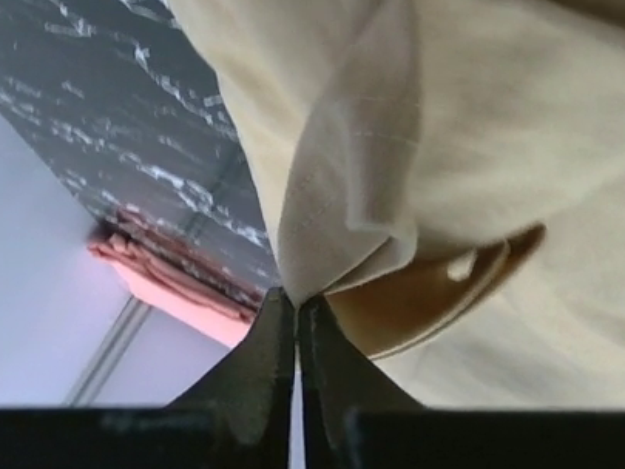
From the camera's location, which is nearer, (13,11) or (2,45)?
(13,11)

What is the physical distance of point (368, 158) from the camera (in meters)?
0.13

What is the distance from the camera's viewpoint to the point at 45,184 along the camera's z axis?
1.946ft

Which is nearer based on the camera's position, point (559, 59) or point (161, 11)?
point (559, 59)

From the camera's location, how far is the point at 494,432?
1.32 inches

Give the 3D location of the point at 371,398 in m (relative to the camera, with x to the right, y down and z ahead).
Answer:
(0.008, 0.022, 0.083)

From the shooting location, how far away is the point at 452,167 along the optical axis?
0.16 metres

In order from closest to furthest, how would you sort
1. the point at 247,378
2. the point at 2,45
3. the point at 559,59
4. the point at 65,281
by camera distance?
the point at 247,378
the point at 559,59
the point at 2,45
the point at 65,281

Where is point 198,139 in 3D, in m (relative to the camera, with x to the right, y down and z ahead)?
(-0.059, -0.049, 0.310)

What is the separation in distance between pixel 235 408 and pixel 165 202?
0.40m

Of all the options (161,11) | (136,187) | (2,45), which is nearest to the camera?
(161,11)

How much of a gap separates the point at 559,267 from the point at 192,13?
0.525ft

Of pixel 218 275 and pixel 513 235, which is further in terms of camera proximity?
pixel 218 275

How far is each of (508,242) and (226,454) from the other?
0.544ft

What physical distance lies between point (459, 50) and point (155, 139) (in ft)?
0.81

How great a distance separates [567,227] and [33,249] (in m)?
0.57

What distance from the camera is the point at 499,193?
16.3 centimetres

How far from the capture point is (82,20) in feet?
0.84

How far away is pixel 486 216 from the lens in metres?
0.17

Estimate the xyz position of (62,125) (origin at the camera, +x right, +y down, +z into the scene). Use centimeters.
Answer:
(-17.7, -7.7, 42.3)

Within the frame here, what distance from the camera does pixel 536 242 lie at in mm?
205

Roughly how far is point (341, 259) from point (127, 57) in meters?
0.18

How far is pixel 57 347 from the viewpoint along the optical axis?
0.79 meters
